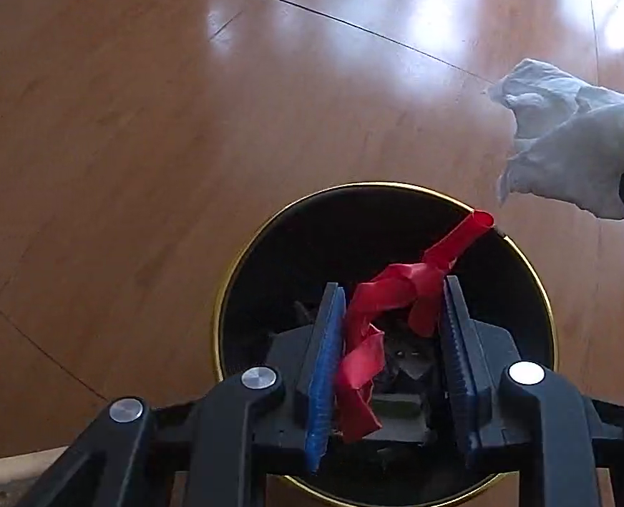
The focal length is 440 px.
am i right that the point at x=495, y=1 is further from camera than the tissue located at x=593, y=143
Format: JSON
Answer:
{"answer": true}
is the twisted red strip located at x=386, y=293 behind the point at x=244, y=146 depth-wise
Format: JSON
Answer:
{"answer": false}
Tell me the distance from the viewpoint to the point at x=73, y=336. (Unit: centimeters) Format: JSON
Answer:
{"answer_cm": 50.7}
